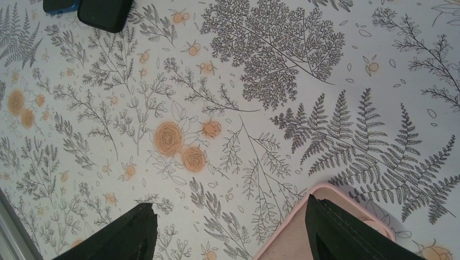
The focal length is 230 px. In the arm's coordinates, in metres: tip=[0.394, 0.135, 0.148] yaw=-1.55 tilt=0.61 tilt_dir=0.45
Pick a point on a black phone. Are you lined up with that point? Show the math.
Black phone: pixel (102, 13)
Going straight down, the gripper lands at: (278, 180)
Offset right in the image ≈ -0.215 m
Offset up in the image ≈ 0.210 m
Image right, in the arm's axes = (cos(yaw), sin(yaw)) = (cos(-1.55), sin(-1.55)) = (0.021, -1.000)
Image up, in the arm's axes = (-sin(yaw), cos(yaw)) = (1.000, 0.021)
Move = offset right * image right + offset up * image up = -0.215 * (0.021, -1.000) + 0.210 * (1.000, 0.021) = (0.205, 0.219) m
Target = tip + move = (0.394, 0.135) + (0.205, 0.219) = (0.599, 0.354) m
Length of the move = sqrt(0.205^2 + 0.219^2) = 0.300 m
Lined up (within 0.02 m)? 0.300 >= 0.02, so no
